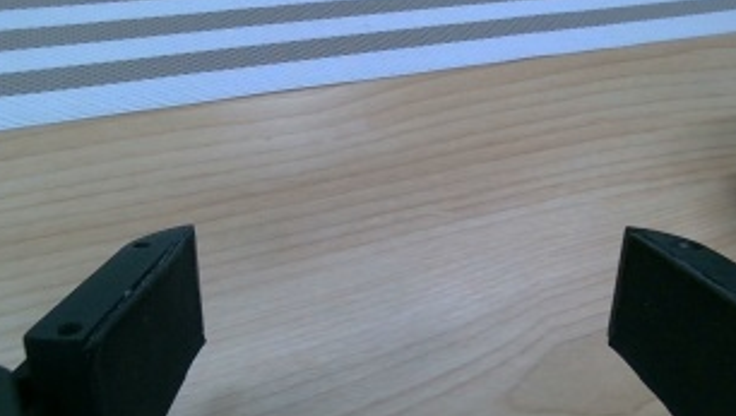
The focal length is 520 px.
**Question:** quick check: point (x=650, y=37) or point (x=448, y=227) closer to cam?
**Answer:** Point (x=448, y=227).

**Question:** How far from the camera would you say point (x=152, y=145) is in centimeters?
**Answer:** About 16.3 centimetres.

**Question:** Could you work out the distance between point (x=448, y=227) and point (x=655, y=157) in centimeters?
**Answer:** About 9.0 centimetres.

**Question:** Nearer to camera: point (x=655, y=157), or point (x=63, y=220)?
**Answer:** Point (x=63, y=220).

